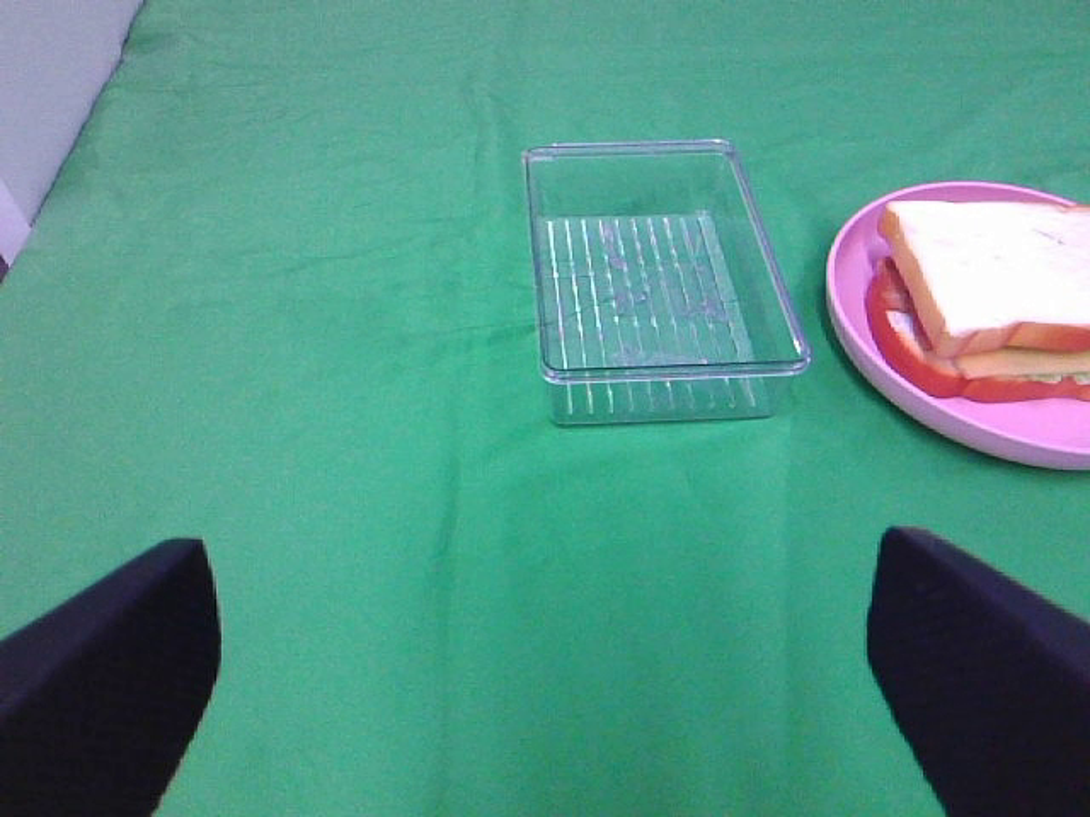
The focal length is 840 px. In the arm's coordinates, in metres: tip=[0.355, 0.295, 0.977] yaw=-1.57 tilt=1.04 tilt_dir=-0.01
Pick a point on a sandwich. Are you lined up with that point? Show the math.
Sandwich: pixel (978, 293)
Spot straight below the gripper: below the image
Gap right in the image: about 0.236 m
Gap up in the image: about 0.256 m
Image right, in the arm's axes = (cos(yaw), sin(yaw)) = (cos(-1.57), sin(-1.57)) = (0.001, -1.000)
Image up, in the arm's axes = (-sin(yaw), cos(yaw)) = (1.000, 0.001)
Move = gap right * image right + gap up * image up = 0.236 * (0.001, -1.000) + 0.256 * (1.000, 0.001) = (0.256, -0.236) m
Goal = tip + move = (0.355, 0.295) + (0.256, -0.236) = (0.611, 0.059) m
Distance to move = sqrt(0.256^2 + (-0.236)^2) = 0.348 m
Lined up (within 0.02 m)? 0.348 >= 0.02, so no
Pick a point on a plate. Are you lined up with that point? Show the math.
Plate: pixel (1034, 433)
Spot straight below the gripper: below the image
Gap right in the image: about 0.265 m
Gap up in the image: about 0.197 m
Image right, in the arm's axes = (cos(yaw), sin(yaw)) = (cos(-1.57), sin(-1.57)) = (0.001, -1.000)
Image up, in the arm's axes = (-sin(yaw), cos(yaw)) = (1.000, 0.001)
Move = gap right * image right + gap up * image up = 0.265 * (0.001, -1.000) + 0.197 * (1.000, 0.001) = (0.197, -0.265) m
Goal = tip + move = (0.355, 0.295) + (0.197, -0.265) = (0.552, 0.030) m
Distance to move = sqrt(0.197^2 + (-0.265)^2) = 0.330 m
Lined up (within 0.02 m)? 0.330 >= 0.02, so no
